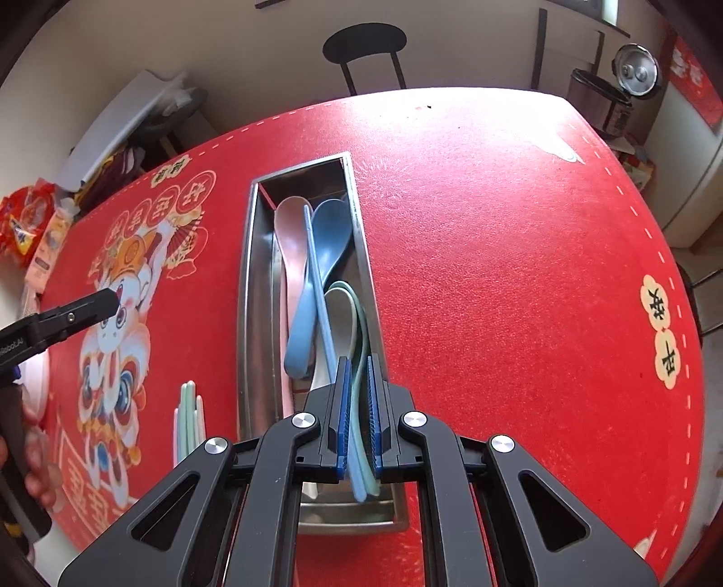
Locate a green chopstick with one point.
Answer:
(362, 434)

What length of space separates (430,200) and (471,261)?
0.072m

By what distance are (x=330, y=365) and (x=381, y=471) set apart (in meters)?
0.104

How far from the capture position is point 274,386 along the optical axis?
19.2 centimetres

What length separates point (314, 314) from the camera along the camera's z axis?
190 millimetres

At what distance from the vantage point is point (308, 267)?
20.7cm

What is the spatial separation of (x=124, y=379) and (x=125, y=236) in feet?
0.820

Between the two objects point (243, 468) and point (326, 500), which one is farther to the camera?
point (326, 500)

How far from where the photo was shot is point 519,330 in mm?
179

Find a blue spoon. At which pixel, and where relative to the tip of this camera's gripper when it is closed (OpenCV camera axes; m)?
(330, 230), offset (-0.022, -0.093, 0.093)

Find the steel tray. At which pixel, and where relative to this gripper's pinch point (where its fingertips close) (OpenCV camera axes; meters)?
(253, 316), offset (-0.074, -0.025, 0.060)

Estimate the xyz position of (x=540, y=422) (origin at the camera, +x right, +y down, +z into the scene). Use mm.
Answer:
(129, 86, 150)

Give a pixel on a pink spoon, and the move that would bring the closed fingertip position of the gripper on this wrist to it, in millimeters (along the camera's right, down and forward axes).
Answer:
(289, 235), offset (-58, -92, 102)

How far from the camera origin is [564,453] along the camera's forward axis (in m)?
0.136

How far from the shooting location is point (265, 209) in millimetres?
238

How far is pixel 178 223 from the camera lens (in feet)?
1.001

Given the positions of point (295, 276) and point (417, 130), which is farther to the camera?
point (417, 130)

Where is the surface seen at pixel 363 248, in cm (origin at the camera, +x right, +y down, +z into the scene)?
(0.5, -3.4, 18.0)

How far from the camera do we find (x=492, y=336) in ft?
0.598

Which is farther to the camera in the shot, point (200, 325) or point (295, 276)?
point (200, 325)

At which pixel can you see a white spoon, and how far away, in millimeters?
[339,316], 182 millimeters

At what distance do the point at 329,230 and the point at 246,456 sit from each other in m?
0.185

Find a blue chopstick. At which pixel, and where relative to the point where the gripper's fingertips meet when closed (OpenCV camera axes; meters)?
[316, 280], offset (-0.029, -0.050, 0.066)
